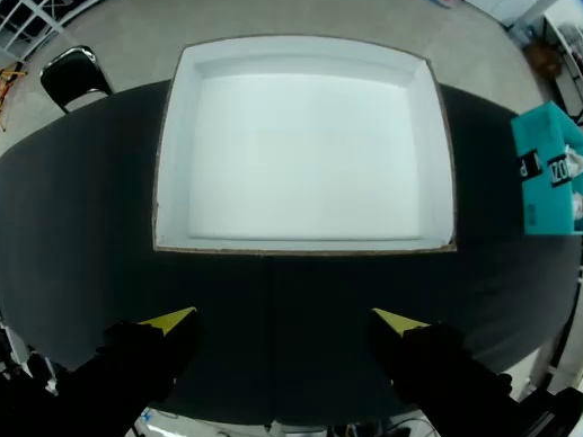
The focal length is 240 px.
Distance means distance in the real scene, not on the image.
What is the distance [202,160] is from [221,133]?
5.2 cm

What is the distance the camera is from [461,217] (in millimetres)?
356

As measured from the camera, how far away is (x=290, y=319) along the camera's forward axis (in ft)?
1.14

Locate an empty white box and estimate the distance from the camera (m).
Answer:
(302, 144), 0.351 m

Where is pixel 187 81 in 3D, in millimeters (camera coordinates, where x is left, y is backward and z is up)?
(154, -291, 208)

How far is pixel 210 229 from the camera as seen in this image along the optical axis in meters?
0.34

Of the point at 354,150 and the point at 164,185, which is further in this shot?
the point at 354,150

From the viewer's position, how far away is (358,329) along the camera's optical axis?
34.8cm

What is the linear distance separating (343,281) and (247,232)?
0.532ft

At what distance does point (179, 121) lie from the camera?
0.29 meters

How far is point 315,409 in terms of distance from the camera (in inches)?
13.46

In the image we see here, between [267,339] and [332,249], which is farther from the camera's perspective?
[267,339]

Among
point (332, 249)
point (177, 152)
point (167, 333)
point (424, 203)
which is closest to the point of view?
point (167, 333)

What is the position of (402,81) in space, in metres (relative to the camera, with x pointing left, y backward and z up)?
(-0.199, -0.342, 0.246)

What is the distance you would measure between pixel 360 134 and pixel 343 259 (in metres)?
0.20

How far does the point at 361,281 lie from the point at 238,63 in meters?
0.40

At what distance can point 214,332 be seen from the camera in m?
0.34

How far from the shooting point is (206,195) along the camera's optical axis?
34.5cm
